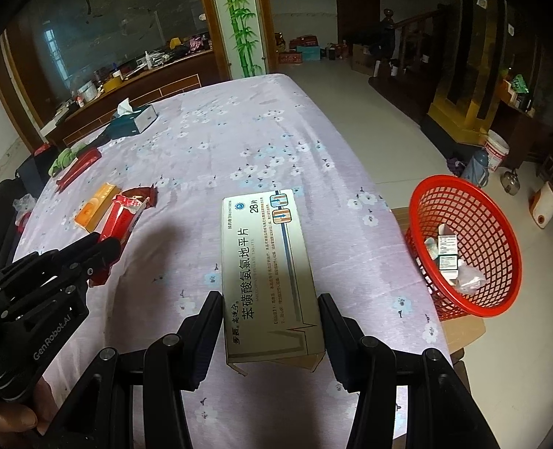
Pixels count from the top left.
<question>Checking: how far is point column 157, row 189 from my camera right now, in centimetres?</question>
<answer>Roughly 33.5 cm.</answer>
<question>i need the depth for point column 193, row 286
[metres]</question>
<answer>Approximately 0.228 m.</answer>
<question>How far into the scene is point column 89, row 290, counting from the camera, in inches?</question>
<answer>I'd say 9.0 in.</answer>
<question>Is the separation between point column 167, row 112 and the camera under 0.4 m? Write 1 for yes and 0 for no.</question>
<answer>0</answer>
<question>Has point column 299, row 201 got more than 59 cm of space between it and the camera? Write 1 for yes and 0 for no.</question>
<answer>0</answer>
